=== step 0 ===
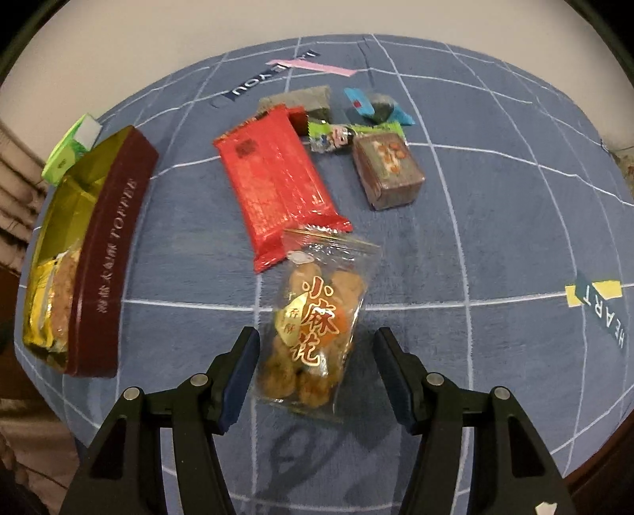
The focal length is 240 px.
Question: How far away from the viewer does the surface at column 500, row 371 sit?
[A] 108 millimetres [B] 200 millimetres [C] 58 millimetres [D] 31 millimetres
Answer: A

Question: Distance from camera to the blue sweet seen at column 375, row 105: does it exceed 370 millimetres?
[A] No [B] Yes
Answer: A

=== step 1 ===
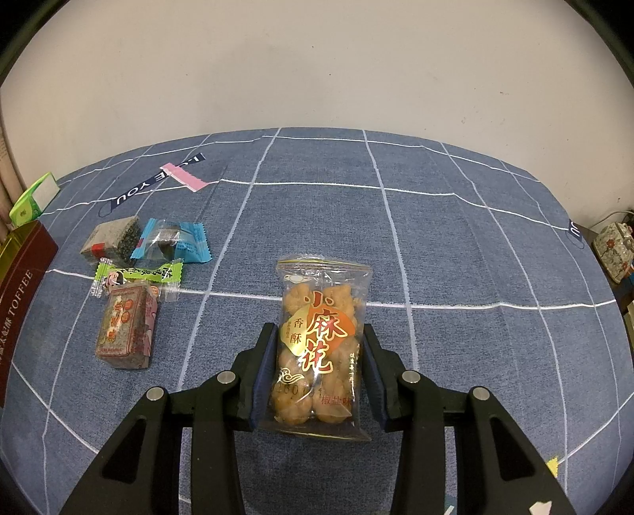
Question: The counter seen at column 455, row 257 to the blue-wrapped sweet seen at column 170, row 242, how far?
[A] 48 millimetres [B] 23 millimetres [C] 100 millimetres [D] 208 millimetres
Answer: D

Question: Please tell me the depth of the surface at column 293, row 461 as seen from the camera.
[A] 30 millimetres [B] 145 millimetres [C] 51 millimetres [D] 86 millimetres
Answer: D

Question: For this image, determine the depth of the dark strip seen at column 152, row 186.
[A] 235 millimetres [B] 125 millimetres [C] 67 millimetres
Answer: A

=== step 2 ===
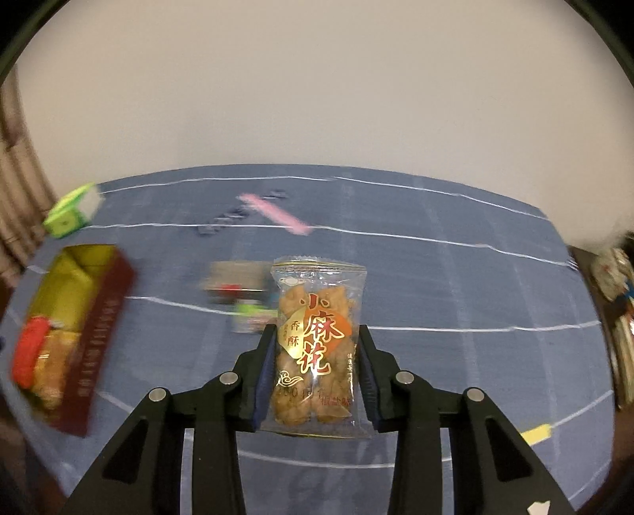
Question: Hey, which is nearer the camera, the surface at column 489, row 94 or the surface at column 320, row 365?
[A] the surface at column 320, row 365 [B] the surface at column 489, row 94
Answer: A

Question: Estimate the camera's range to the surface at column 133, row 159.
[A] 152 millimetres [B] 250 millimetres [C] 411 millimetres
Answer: C

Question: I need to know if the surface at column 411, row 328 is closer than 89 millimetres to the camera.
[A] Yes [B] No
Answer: B

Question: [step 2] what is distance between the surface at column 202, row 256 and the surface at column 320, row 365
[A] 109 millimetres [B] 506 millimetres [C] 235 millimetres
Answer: C

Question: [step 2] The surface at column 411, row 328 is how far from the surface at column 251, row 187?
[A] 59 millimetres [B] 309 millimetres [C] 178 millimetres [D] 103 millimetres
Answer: B

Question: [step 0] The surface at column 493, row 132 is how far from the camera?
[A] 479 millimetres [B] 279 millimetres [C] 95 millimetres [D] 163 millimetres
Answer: D

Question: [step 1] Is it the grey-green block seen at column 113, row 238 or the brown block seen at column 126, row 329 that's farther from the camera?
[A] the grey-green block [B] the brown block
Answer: A

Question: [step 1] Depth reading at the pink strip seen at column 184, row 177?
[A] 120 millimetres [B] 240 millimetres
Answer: B

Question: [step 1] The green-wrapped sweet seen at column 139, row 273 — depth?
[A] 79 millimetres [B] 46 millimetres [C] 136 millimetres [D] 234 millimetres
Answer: C

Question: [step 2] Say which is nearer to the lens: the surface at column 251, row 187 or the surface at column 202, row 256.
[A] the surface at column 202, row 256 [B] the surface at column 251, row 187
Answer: A

